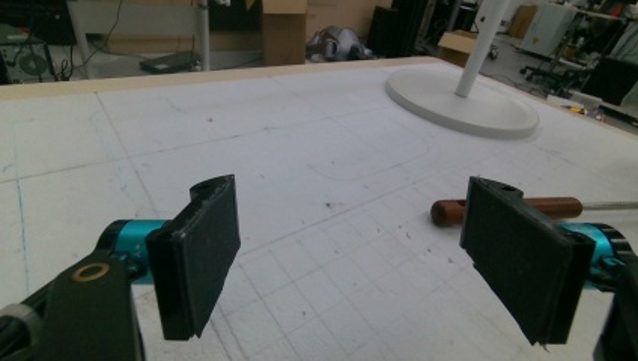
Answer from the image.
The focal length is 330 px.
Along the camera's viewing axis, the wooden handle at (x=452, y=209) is 0.231 metres out.
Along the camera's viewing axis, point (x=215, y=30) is 2.425 metres out.
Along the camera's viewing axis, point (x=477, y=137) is 0.377 metres out.
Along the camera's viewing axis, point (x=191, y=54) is 2.129 metres out.
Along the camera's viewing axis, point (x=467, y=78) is 0.441 metres out.
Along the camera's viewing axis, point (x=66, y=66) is 1.717 metres out.
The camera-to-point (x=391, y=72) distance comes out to 0.539 metres.
